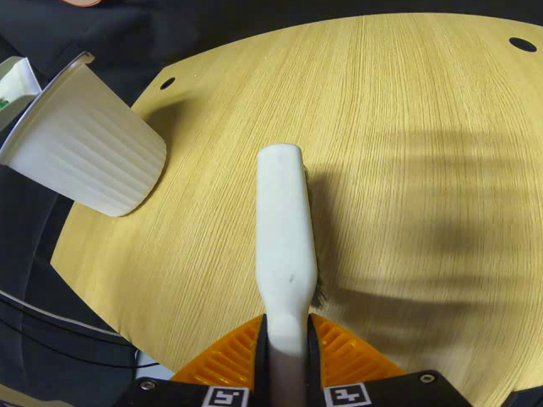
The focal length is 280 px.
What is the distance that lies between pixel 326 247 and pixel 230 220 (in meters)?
0.108

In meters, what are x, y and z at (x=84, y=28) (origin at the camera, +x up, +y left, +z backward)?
(0.524, 0.506, -0.435)

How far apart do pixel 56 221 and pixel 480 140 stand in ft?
3.128

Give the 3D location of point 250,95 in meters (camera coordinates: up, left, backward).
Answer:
(0.183, 0.032, -0.377)

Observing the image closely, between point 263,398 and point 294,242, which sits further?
point 294,242

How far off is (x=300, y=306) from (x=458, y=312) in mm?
128

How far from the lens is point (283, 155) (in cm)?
17.4

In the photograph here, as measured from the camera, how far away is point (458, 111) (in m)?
0.217

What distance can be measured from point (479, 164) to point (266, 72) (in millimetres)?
350

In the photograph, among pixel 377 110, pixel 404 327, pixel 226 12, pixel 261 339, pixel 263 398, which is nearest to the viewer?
pixel 263 398

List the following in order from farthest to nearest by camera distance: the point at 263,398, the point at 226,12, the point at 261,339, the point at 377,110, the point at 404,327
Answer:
the point at 226,12
the point at 377,110
the point at 404,327
the point at 261,339
the point at 263,398

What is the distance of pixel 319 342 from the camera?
0.109m

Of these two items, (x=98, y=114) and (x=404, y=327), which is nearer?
(x=404, y=327)

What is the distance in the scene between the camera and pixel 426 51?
27.5 centimetres

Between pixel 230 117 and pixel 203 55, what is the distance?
341 mm

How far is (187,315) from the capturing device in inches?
9.66

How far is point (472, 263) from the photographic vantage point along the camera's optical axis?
0.521 ft

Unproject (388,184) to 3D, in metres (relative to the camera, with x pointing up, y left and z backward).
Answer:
(0.018, -0.101, -0.220)

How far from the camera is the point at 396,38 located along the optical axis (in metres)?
0.313

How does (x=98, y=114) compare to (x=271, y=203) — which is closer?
(x=271, y=203)

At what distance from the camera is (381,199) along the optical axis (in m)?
0.217

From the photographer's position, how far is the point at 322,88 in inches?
12.65

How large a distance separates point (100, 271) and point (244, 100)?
366 mm
